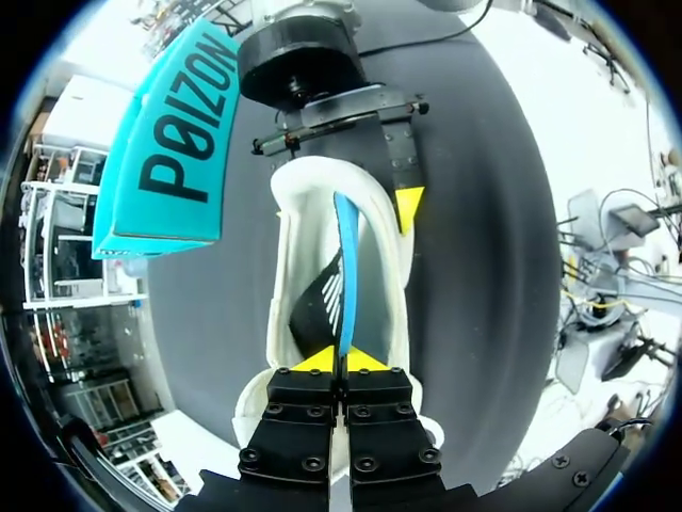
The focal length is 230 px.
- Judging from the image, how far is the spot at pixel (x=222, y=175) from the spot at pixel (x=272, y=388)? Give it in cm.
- As the crow flies, the spot at pixel (x=222, y=175) to the spot at pixel (x=272, y=388) is 29.9 centimetres.
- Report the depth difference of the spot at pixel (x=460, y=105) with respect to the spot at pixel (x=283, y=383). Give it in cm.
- From the viewpoint, the spot at pixel (x=460, y=105) is farther than the spot at pixel (x=283, y=383) by approximately 9.3 centimetres.
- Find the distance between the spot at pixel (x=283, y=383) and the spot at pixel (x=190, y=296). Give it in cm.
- In the real scene, the spot at pixel (x=283, y=383) and the spot at pixel (x=190, y=296) are separated by 32.3 centimetres, point to point.
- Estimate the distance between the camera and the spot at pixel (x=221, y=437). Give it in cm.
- The spot at pixel (x=221, y=437) lies at roughly 30.4 centimetres from the camera.
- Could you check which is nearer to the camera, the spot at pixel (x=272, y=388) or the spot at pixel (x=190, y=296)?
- For the spot at pixel (x=272, y=388) versus the spot at pixel (x=190, y=296), closer to the camera is the spot at pixel (x=272, y=388).
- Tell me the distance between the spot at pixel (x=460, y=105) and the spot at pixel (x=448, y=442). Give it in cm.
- Measured in 3D, the distance from the spot at pixel (x=460, y=105) to the spot at pixel (x=448, y=442) is 36.8 centimetres.
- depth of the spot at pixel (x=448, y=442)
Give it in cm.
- The camera's distance to the spot at pixel (x=448, y=442) comes out to 17.1 centimetres.
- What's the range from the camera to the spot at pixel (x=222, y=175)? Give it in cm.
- Measured from the camera, the spot at pixel (x=222, y=175) is 27.2 centimetres away.
